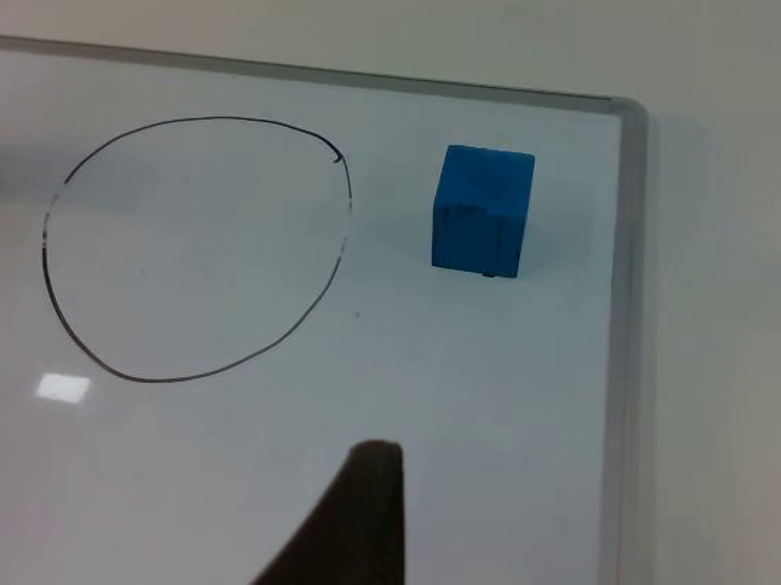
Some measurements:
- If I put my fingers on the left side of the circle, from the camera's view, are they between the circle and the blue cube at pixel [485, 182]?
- no
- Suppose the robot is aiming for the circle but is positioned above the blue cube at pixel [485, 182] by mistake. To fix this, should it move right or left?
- left
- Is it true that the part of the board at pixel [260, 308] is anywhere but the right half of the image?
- yes
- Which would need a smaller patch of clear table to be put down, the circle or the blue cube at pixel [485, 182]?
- the blue cube
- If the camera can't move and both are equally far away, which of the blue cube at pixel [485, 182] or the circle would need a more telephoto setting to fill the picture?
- the blue cube
